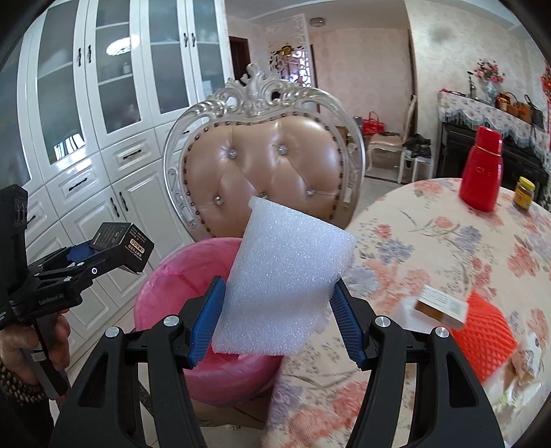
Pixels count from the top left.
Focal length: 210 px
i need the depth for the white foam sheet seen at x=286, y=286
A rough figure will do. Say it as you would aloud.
One hundred one millimetres

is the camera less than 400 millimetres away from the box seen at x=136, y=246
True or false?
True

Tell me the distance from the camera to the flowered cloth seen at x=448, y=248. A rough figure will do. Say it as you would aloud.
Three hundred sixteen millimetres

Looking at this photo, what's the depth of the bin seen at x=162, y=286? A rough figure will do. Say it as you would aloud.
Three hundred eleven millimetres

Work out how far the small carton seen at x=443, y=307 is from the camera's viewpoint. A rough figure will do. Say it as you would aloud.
One hundred sixty-three millimetres

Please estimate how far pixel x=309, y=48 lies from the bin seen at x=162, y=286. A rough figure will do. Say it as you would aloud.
Three thousand four hundred fifty-seven millimetres

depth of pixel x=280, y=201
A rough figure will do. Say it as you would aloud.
Five hundred thirty-eight millimetres

